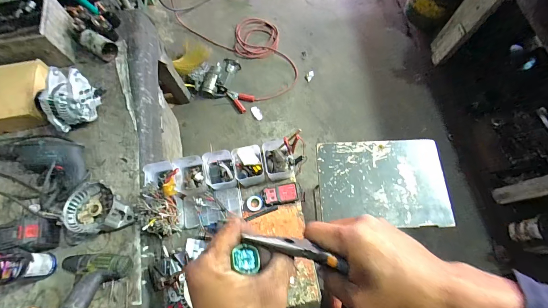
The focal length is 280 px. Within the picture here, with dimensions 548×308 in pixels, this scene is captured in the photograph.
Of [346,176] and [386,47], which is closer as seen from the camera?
[346,176]

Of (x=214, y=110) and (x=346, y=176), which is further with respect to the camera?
(x=214, y=110)

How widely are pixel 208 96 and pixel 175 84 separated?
0.240 metres

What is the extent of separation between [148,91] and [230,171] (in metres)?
0.436

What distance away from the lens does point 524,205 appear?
121.1cm

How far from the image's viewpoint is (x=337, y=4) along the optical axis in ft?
6.243

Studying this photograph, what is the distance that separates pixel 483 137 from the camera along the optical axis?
1.381 m

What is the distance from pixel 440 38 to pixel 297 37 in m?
0.822

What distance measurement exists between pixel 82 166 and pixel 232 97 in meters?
0.901

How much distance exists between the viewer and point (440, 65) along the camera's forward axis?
154.4 cm

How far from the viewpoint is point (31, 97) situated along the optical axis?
0.883m

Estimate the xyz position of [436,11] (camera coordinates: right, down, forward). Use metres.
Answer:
(0.898, -0.790, 1.533)

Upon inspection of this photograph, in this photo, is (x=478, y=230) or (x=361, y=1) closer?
(x=478, y=230)

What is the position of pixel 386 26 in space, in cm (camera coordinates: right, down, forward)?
(73.5, -82.9, 180.3)

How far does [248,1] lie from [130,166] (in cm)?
152.7

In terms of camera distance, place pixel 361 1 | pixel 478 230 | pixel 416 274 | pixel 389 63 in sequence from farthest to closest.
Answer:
1. pixel 361 1
2. pixel 389 63
3. pixel 478 230
4. pixel 416 274

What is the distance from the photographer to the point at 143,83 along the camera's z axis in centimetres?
98.3

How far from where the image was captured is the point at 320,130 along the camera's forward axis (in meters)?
1.534

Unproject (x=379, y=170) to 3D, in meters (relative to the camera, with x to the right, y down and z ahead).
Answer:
(0.342, 0.052, 0.897)

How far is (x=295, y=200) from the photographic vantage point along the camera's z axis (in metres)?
0.877

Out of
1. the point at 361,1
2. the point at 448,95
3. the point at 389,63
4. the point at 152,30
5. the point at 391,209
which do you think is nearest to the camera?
the point at 391,209

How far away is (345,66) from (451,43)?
55.3 cm

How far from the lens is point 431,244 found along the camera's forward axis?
133.1 cm
